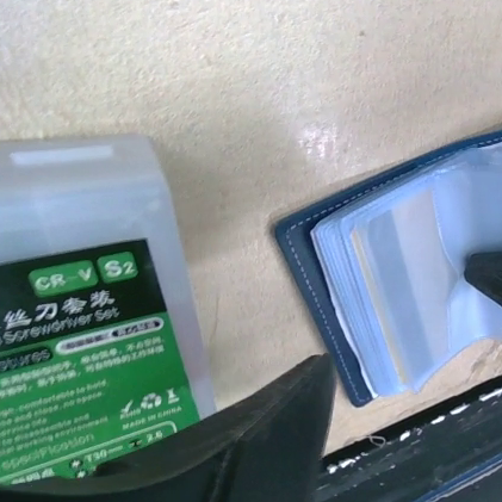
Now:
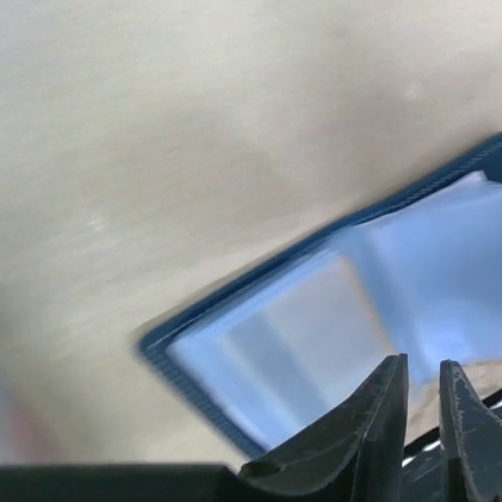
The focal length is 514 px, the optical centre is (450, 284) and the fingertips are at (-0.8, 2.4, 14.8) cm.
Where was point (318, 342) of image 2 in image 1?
[428, 260]
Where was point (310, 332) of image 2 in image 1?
[425, 245]
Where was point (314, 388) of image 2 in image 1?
[416, 308]
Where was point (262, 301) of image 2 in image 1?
[397, 198]
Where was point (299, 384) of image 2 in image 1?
[406, 300]
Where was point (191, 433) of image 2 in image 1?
[295, 329]
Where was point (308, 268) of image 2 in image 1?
[441, 176]
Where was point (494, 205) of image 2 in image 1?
out of view
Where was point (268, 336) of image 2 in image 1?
[392, 240]
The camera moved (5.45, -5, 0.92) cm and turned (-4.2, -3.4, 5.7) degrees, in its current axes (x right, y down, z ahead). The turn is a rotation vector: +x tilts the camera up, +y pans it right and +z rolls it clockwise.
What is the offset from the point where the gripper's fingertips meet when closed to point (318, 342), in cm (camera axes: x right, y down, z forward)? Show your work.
Same point in image 1: (428, 260)
Lens distortion: small
With the camera's turn undone = (428, 260) rotated by (4.2, 3.4, -5.7) degrees = (454, 223)
Shift in x = 454 - 318 = 136 px
Pixels from centre = 454 - 450 = 4 px
Depth = (focal length * move right - pixels from centre * move ahead) / shift = (514 * 5.45 - 4 * 0.92) / 136 = (2801.3 - 3.68) / 136 = 2797.62 / 136 = 20.6 cm
Right of the camera = (x - centre x) * depth / focal length = (318 - 450) * 20.6 / 514 = -5.3 cm
Down from the camera = (y - centre y) * depth / focal length = (342 - 284) * 20.6 / 514 = 2.3 cm
From the fingertips = (right, down, depth) - fingertips = (-5.3, 2.3, 20.6) - (-0.8, 2.4, 14.8) = (-4.5, -0.1, 5.8) cm
Between the fingers? no
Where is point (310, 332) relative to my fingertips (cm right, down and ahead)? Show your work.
Same point in image 1: (425, 245)
Lens distortion: small
With the camera's turn undone = (425, 245) rotated by (4.2, 3.4, -5.7) degrees = (450, 208)
Shift in x = 450 - 310 = 140 px
Pixels from centre = 450 - 450 = 0 px
Depth = (focal length * move right - pixels from centre * move ahead) / shift = (514 * 5.45 - 0 * 0.92) / 140 = (2801.3 - 0) / 140 = 2801.3 / 140 = 20.0 cm
Right of the camera = (x - centre x) * depth / focal length = (310 - 450) * 20.0 / 514 = -5.4 cm
Down from the camera = (y - centre y) * depth / focal length = (332 - 284) * 20.0 / 514 = 1.9 cm
From the fingertips = (right, down, depth) - fingertips = (-5.4, 1.9, 20.0) - (-0.8, 2.4, 14.8) = (-4.6, -0.5, 5.2) cm
Between the fingers? no
